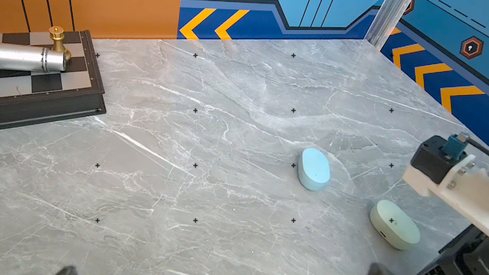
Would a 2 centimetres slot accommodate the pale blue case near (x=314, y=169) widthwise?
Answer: No
